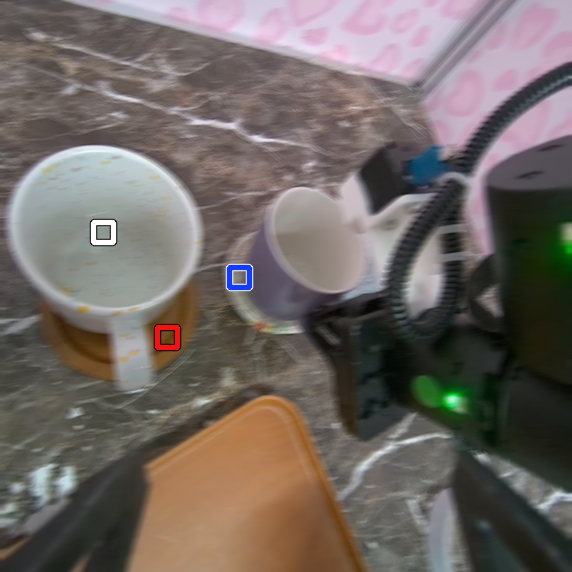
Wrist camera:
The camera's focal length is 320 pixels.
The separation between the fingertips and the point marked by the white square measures 23.0 centimetres.
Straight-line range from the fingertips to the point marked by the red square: 19.3 centimetres.
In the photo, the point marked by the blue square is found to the left of the gripper.
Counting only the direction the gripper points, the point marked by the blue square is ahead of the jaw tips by 21.4 centimetres.
